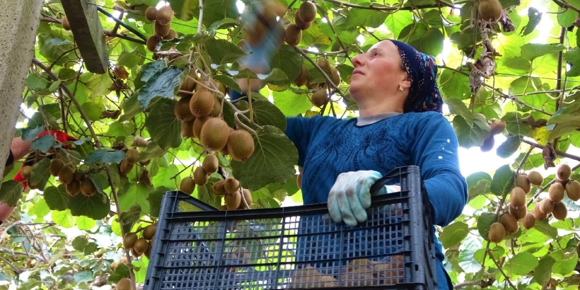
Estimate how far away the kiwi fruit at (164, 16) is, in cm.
188.2
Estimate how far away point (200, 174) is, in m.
1.786
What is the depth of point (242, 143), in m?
1.364
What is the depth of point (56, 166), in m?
2.084
